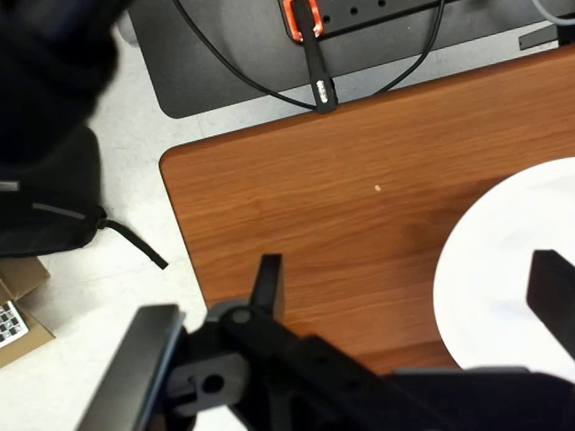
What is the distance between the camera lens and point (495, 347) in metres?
0.388

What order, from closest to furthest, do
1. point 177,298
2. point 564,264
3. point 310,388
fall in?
point 310,388 → point 564,264 → point 177,298

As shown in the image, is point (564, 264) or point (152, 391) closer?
point (152, 391)

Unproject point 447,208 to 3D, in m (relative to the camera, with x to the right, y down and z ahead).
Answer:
(0.146, -0.006, 0.403)

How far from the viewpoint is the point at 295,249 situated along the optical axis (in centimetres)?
43.3

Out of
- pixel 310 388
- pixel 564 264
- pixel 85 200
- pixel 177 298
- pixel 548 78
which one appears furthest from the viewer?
pixel 177 298

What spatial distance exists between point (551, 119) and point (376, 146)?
0.494 feet

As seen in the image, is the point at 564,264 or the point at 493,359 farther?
the point at 493,359

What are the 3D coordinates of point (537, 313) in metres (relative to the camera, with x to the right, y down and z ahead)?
(0.086, 0.034, 0.149)

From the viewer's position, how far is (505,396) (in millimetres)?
85

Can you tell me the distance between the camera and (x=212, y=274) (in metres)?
0.451

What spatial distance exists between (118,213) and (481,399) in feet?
4.310

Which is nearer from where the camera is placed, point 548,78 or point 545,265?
point 545,265

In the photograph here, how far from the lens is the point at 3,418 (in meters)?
1.526

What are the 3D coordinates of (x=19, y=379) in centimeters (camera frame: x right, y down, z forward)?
(-81.6, 50.5, 148.2)

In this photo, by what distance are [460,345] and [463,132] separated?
0.595 ft

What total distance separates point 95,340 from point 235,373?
4.761 feet

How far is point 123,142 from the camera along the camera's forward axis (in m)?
1.246

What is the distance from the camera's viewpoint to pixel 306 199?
41.9 centimetres

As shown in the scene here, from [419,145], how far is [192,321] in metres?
1.109

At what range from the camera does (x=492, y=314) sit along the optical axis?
0.410 meters

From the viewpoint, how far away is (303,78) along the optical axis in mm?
432

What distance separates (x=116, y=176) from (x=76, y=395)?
71.6cm
